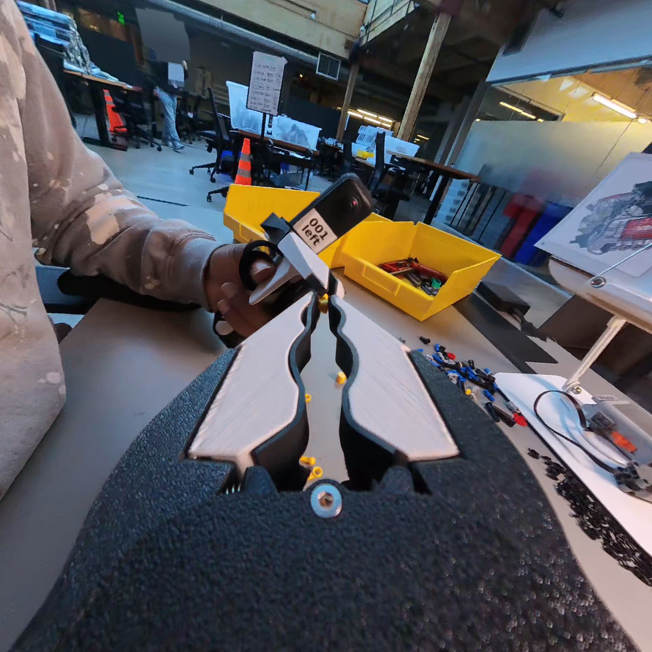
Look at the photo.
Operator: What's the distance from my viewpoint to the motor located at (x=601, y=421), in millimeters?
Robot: 315 millimeters from the camera.
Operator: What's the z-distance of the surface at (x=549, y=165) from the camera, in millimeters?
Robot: 3996 millimeters from the camera.
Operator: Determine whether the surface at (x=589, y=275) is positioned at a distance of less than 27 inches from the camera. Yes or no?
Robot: Yes.
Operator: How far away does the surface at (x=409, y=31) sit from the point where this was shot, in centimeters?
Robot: That's 491.0 centimeters.
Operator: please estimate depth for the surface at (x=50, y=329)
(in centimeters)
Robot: Roughly 22.5 centimeters from the viewpoint.
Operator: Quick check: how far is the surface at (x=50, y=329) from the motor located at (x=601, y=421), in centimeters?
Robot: Estimated: 56.1 centimeters.
